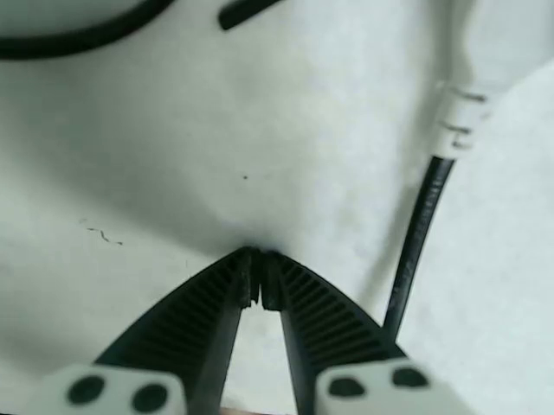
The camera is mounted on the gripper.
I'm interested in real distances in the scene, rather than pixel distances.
How long would a straight line from the spot at pixel (x=308, y=242) to the spot at pixel (x=476, y=265) be? -> 7.1 cm.
how far away is the spot at pixel (x=495, y=305) from the camera in this shot -> 17.8 cm.
How much distance separates the camera from the spot at pixel (x=308, y=242)? -> 16.5 cm.
From the camera, how far is the spot at pixel (x=257, y=239)? -> 16.5 cm.
Quick one: depth of the spot at pixel (x=476, y=265)? -> 16.5 cm.
Let me know the depth of the spot at pixel (x=123, y=256). -> 17.5 cm.
